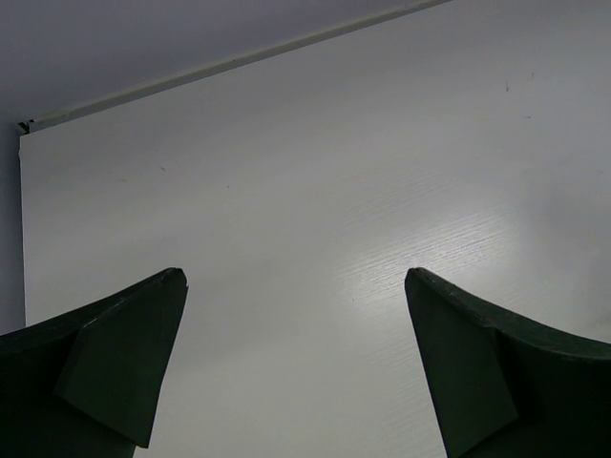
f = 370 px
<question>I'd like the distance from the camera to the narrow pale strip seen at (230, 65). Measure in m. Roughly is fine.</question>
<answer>about 0.55 m</answer>
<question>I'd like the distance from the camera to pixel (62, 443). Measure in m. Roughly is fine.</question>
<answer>about 0.08 m</answer>
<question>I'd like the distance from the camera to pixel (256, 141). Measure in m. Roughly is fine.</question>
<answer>about 0.48 m</answer>
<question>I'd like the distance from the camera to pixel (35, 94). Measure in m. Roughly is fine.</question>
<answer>about 0.52 m</answer>
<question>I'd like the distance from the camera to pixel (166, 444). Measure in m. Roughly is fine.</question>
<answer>about 0.34 m</answer>
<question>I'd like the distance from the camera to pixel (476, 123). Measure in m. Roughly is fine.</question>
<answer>about 0.47 m</answer>
